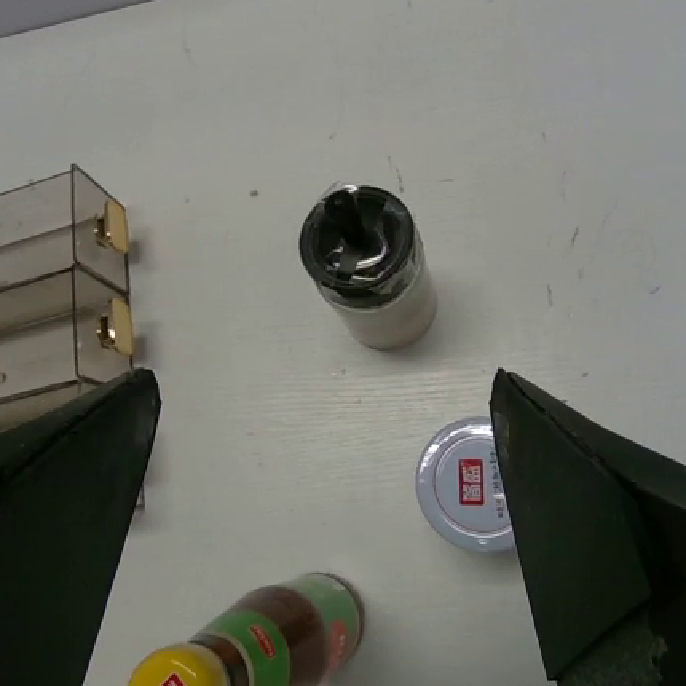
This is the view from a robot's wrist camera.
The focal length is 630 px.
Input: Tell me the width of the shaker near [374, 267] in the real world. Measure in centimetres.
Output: 5.8 cm
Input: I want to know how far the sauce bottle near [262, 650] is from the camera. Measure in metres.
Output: 0.245 m
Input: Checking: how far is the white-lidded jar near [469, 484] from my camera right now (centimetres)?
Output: 28.7 cm
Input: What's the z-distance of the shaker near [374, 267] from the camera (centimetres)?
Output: 31.5 cm
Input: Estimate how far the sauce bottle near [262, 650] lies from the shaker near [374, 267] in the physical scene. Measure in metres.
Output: 0.178 m
